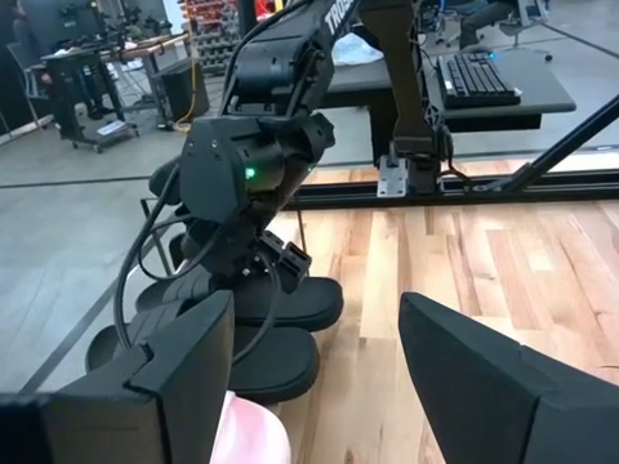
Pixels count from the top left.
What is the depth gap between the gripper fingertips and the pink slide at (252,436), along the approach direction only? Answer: It's 17.2 centimeters.
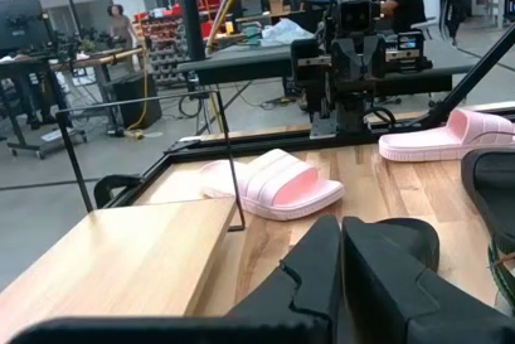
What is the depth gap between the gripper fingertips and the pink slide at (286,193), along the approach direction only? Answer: It's 38.7 centimeters.
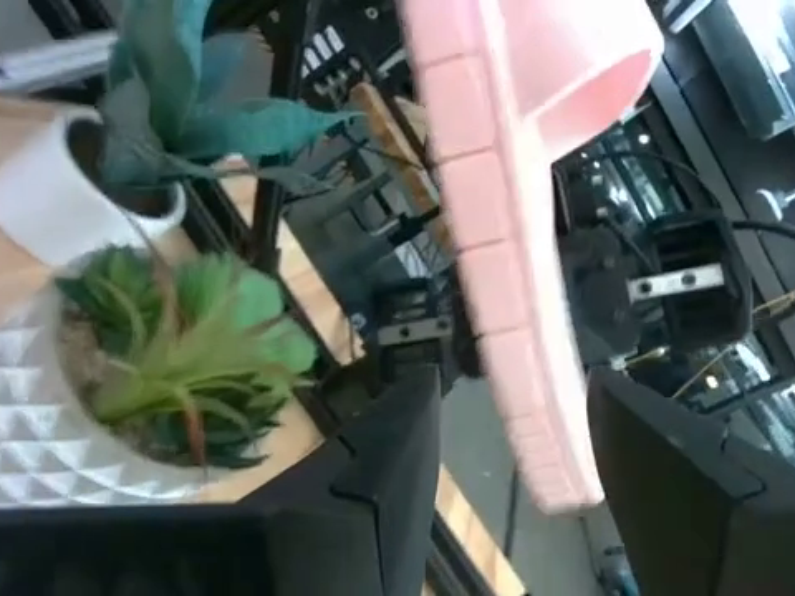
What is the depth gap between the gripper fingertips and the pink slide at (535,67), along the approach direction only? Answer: It's 5.0 centimeters.
